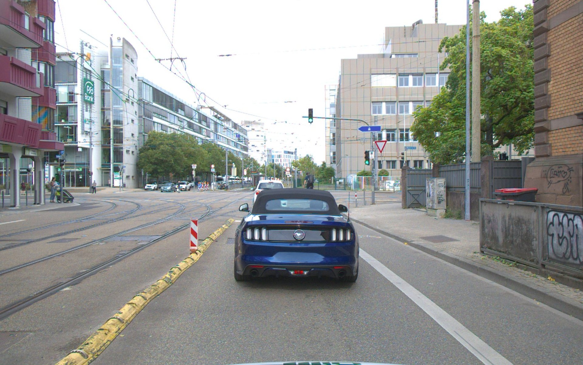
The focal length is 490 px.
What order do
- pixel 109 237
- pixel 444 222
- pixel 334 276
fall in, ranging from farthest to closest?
1. pixel 444 222
2. pixel 109 237
3. pixel 334 276

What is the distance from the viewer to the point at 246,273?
6562mm

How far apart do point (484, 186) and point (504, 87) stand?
11294mm

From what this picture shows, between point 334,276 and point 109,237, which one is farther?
point 109,237

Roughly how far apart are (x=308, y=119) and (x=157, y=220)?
13.1m

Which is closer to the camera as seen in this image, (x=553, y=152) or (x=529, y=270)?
(x=529, y=270)

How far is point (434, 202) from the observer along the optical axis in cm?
1836

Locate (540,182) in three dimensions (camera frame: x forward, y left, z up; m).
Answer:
(12.11, -6.04, -0.08)

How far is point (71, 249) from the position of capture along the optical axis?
11.2m

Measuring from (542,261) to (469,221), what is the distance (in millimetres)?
8368

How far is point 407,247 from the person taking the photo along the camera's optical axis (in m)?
11.7

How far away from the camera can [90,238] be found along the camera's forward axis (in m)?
13.3

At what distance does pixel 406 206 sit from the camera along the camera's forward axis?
23.4 metres

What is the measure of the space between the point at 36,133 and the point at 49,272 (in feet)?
76.1

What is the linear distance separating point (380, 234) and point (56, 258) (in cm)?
892

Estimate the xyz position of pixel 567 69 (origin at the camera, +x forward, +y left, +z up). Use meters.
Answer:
(11.37, -6.29, 2.43)

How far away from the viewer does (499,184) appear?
1474 cm

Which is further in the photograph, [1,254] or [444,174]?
[444,174]

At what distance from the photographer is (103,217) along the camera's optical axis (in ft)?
68.4

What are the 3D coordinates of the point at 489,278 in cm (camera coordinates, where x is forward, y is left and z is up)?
(802, -317, -155)

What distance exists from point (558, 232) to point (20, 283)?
8022 millimetres

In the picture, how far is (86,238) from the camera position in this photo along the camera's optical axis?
13.1 metres

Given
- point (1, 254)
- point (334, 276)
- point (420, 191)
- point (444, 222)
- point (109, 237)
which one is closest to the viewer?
point (334, 276)
